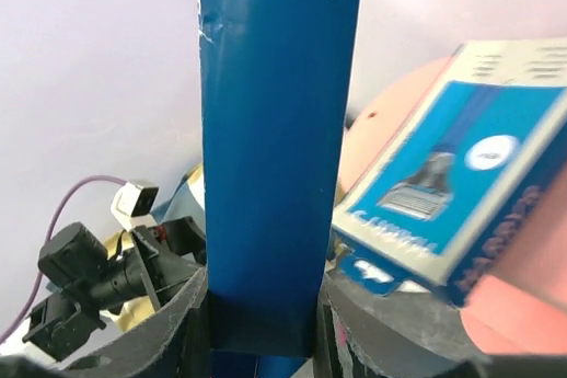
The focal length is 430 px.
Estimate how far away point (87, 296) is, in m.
0.545
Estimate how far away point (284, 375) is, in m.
0.136
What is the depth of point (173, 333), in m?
0.087
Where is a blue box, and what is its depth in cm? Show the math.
Pixel: (452, 187)
Edge pixels: (373, 291), (566, 38)
Span in pixels = sqrt((566 - 373)^2 + (291 - 38)^2) = 318 px
True span ≈ 21.0 cm
Depth = focal length * true span / span in pixels = 430 * 21.0 / 318 = 28.4 cm
